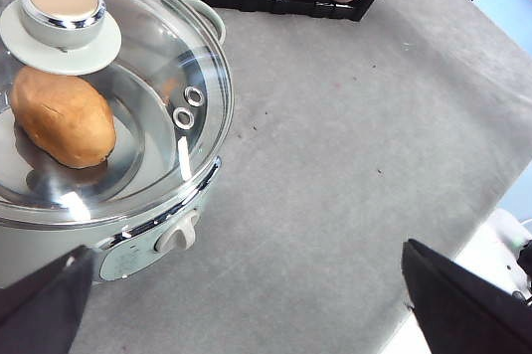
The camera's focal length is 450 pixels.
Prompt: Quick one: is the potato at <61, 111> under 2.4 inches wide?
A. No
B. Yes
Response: A. No

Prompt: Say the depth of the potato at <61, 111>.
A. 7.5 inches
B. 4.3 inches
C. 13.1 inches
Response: C. 13.1 inches

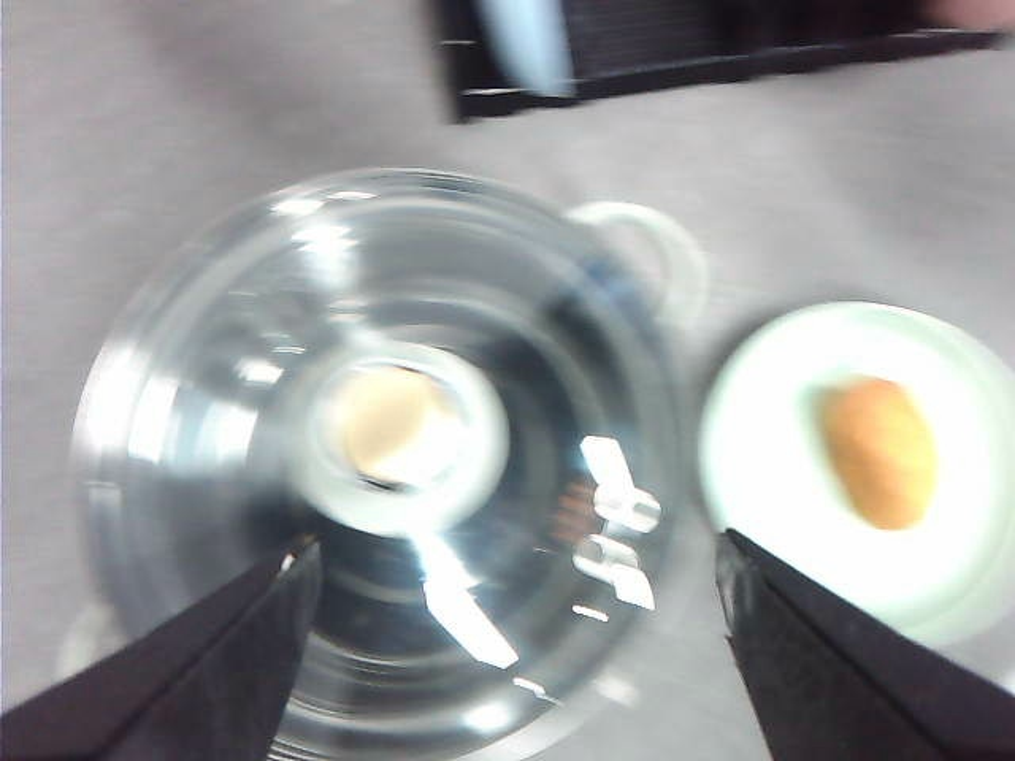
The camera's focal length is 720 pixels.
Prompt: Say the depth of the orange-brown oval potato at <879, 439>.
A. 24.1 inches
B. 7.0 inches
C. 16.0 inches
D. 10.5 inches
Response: C. 16.0 inches

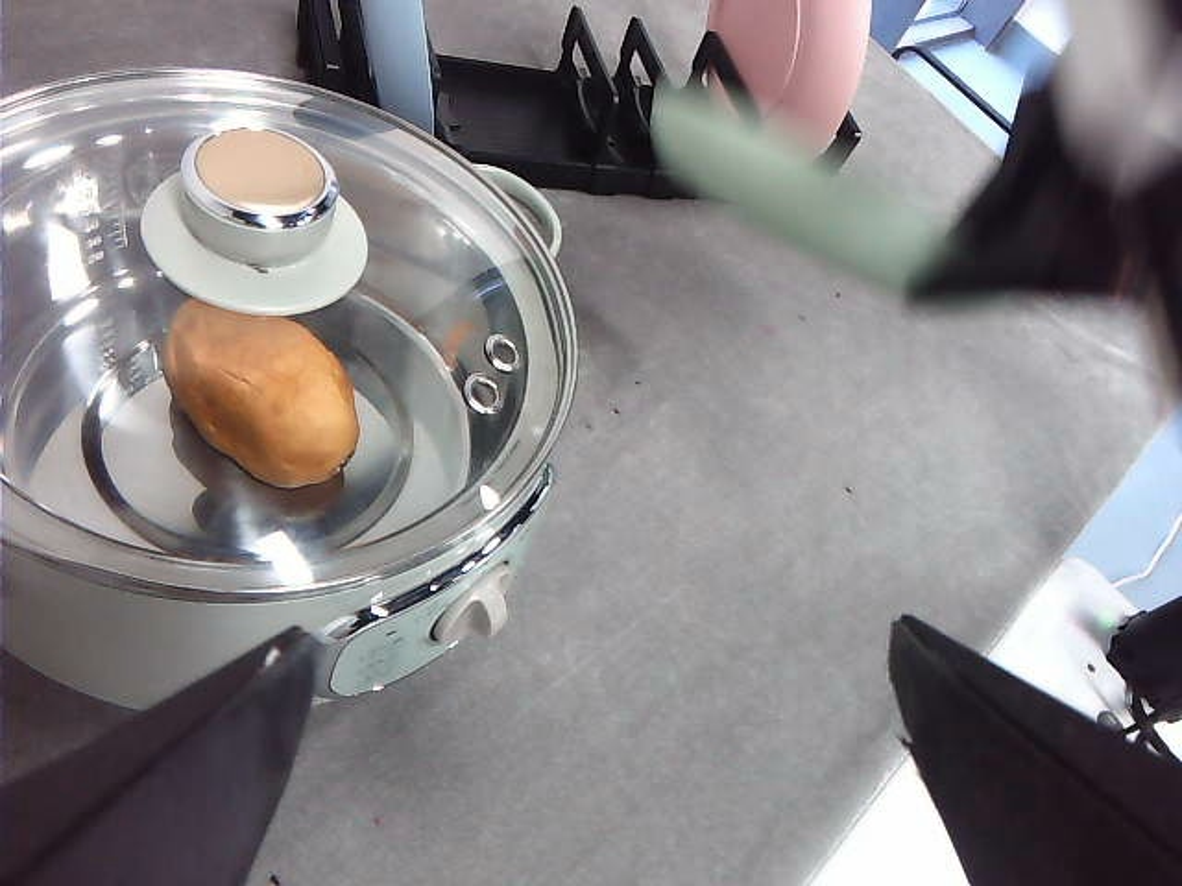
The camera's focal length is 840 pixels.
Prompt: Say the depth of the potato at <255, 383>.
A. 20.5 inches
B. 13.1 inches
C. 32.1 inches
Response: B. 13.1 inches

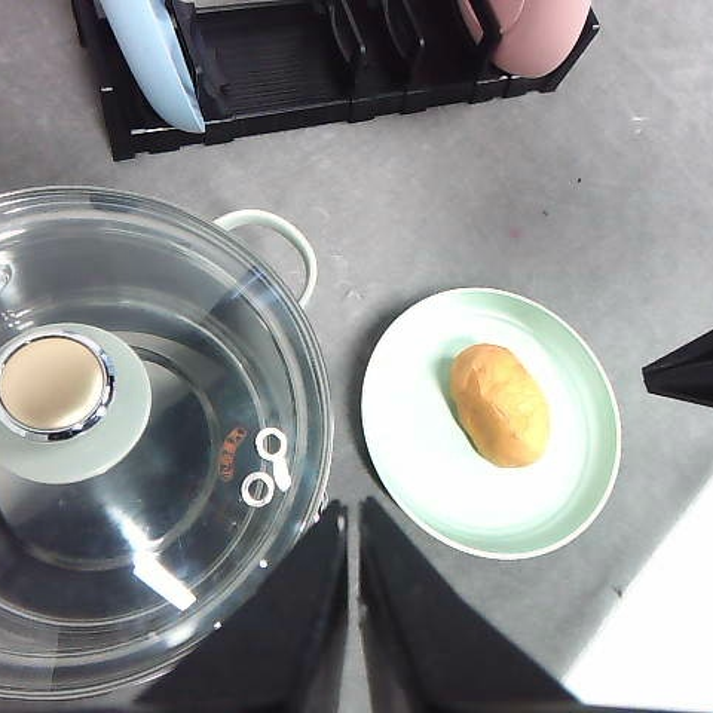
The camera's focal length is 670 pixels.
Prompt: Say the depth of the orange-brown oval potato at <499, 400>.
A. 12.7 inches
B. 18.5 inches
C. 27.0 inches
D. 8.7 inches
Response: B. 18.5 inches

